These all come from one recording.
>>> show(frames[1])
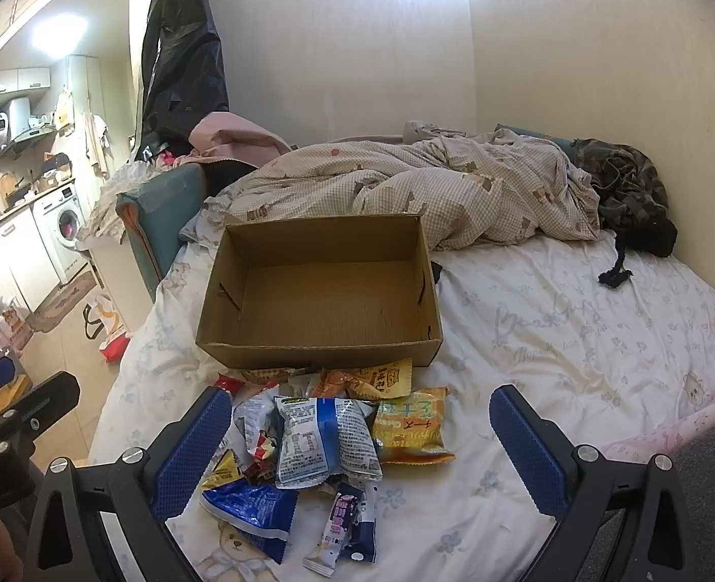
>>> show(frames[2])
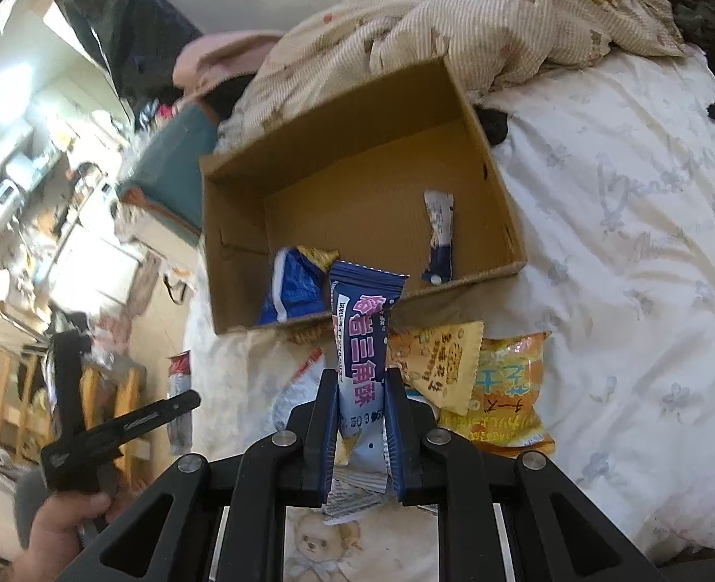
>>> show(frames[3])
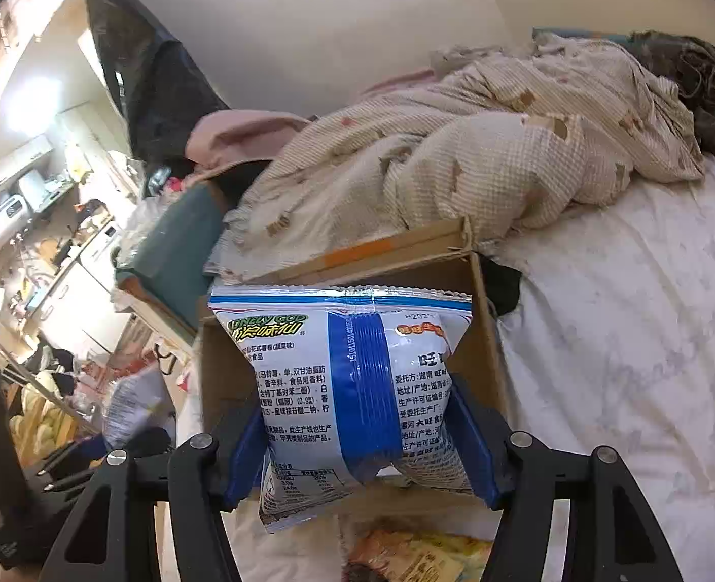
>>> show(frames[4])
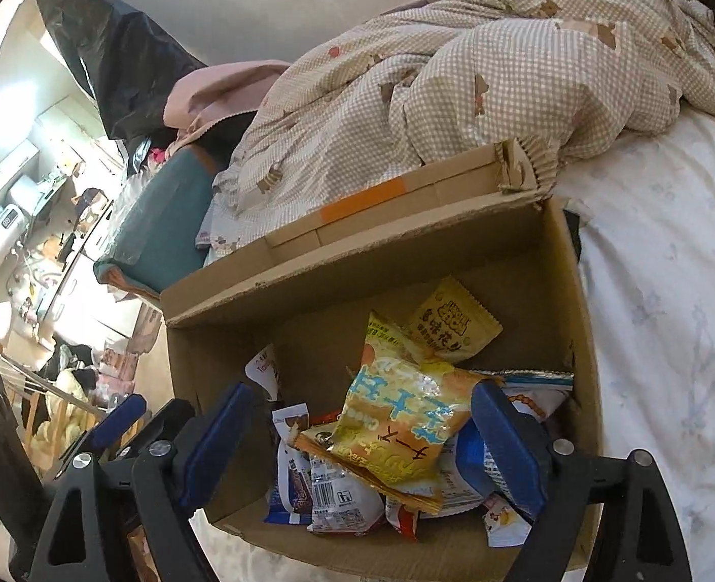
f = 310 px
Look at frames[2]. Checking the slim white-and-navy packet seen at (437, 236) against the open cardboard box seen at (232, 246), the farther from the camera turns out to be the open cardboard box.
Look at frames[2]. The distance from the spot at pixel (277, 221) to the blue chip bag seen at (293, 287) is 4.7 inches.
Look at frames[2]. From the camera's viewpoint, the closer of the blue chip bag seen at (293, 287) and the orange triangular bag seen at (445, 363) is the orange triangular bag.
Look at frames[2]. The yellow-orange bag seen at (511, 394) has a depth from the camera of 6.8 inches.
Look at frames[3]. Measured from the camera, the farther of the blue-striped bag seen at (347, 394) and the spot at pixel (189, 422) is the spot at pixel (189, 422).
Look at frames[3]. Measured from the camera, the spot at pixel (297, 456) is 3.4 inches away.
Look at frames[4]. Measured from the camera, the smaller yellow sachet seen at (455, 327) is 7.9 inches away.
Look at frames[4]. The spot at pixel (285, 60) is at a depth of 44.5 inches.
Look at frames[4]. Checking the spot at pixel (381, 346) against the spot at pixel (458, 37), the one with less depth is the spot at pixel (381, 346).
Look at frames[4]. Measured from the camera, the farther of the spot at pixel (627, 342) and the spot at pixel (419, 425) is the spot at pixel (627, 342).
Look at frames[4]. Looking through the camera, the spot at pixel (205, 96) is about 27.3 inches away.
